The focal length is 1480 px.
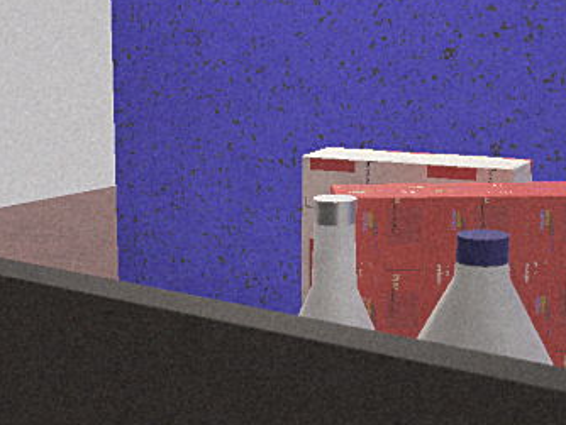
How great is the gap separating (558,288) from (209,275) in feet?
2.663

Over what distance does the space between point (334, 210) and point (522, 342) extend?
0.719ft

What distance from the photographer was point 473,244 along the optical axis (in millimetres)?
849

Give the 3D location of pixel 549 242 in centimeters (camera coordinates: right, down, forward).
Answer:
(19.9, 2.3, 111.7)

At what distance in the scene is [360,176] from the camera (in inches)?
49.92

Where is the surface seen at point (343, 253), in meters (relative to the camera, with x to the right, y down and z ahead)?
(0.042, 0.028, 1.033)

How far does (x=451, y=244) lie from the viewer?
111.4 centimetres

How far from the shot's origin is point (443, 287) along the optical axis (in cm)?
111.9

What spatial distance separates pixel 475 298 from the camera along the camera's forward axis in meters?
0.849

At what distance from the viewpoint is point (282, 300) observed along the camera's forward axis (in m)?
1.809

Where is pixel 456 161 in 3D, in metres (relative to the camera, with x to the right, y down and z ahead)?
(0.145, -0.042, 1.250)

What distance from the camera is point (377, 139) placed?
168.9 cm

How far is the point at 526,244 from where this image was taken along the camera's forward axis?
1.116m

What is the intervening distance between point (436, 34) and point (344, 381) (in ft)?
3.991

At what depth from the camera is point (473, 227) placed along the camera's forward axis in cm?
111.2
